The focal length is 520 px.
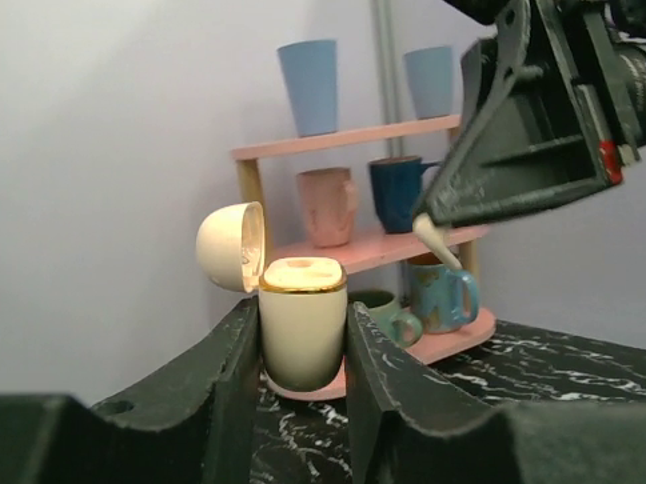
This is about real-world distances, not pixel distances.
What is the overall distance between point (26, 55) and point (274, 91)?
38.2 centimetres

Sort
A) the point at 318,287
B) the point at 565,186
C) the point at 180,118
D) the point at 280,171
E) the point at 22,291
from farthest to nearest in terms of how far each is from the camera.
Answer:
the point at 280,171 > the point at 180,118 > the point at 22,291 > the point at 565,186 > the point at 318,287

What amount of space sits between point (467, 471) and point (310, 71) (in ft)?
2.415

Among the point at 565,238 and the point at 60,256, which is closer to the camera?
the point at 60,256

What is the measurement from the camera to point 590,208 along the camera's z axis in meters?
0.821

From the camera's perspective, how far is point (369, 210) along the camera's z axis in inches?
39.29

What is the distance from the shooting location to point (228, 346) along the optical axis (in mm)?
105

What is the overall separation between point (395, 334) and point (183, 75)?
49.1cm

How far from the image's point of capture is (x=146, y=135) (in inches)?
29.13

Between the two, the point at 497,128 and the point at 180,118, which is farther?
the point at 180,118

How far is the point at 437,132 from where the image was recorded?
98.4 centimetres

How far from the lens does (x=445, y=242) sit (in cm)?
24.0

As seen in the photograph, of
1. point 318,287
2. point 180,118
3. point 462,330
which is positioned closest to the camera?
point 318,287

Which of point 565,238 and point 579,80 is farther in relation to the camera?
point 565,238

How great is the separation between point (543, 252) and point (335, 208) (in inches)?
15.50

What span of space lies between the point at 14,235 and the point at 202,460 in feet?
2.240

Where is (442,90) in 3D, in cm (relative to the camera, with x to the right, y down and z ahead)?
(18.8, -24.1, 82.9)

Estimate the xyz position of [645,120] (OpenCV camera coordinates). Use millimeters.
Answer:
(158, -60, 259)

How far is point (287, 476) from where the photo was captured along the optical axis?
0.577m

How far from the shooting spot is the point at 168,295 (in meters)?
0.788

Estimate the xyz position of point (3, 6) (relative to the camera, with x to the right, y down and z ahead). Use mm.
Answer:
(-382, -283, 607)

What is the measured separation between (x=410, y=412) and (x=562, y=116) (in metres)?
0.216

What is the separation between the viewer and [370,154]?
41.06 inches
